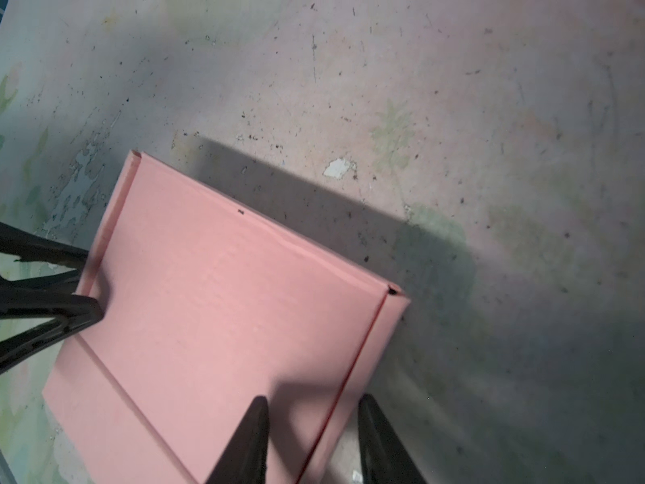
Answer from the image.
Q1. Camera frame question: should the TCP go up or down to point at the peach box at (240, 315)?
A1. Up.

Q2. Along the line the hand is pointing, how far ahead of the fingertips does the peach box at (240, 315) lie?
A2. Roughly 1.0 in.

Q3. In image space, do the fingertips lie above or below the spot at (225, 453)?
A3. Above.

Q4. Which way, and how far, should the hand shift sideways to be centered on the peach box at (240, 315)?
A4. 1.0 in to the left.

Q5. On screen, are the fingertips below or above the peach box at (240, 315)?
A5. Below.

